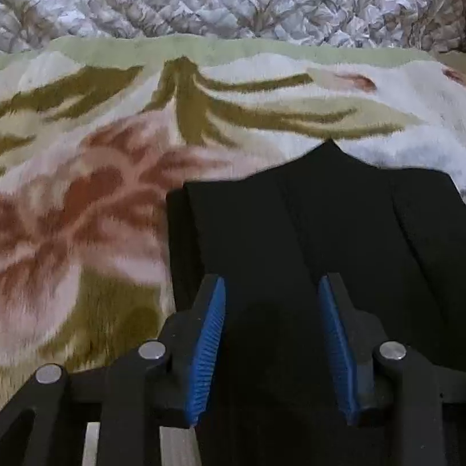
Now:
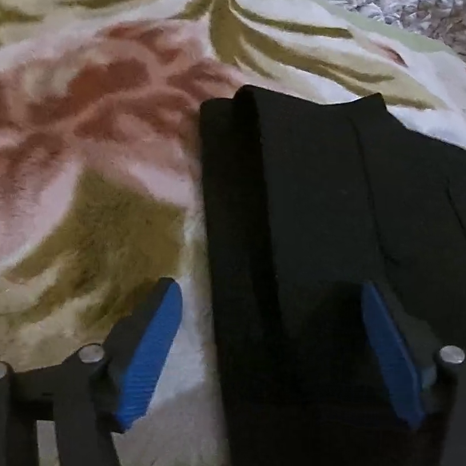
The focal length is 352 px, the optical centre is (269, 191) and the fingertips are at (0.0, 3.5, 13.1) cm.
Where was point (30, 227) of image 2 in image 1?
[51, 316]
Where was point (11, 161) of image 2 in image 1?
[31, 268]
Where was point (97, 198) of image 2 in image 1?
[94, 289]
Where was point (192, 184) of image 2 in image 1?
[163, 265]
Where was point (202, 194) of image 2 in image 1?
[170, 272]
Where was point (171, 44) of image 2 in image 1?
[141, 141]
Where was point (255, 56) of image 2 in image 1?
[220, 128]
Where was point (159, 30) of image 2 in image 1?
[130, 128]
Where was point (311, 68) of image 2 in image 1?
[273, 124]
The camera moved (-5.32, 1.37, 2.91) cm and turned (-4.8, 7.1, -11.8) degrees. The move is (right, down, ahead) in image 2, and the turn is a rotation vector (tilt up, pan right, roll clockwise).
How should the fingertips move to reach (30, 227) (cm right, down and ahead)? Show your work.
In image 1: (51, 316)
Lens distortion: too large to triangulate
Estimated depth ≈ 11.4 cm
Right of the camera ≈ -9.3 cm
Down from the camera ≈ 1.4 cm
Offset = (right, down, depth) - fingertips = (-9.3, 1.4, 11.4) - (0.0, 3.5, 13.1) = (-9.3, -2.1, -1.7) cm
Is that point where the fingertips would close? no
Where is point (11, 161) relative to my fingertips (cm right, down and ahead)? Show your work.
In image 1: (31, 268)
Lens distortion: too large to triangulate
Estimated depth ≈ 12.9 cm
Right of the camera ≈ -11.8 cm
Down from the camera ≈ -1.4 cm
Offset = (right, down, depth) - fingertips = (-11.8, -1.4, 12.9) - (0.0, 3.5, 13.1) = (-11.8, -4.9, -0.2) cm
Is that point where the fingertips would close? no
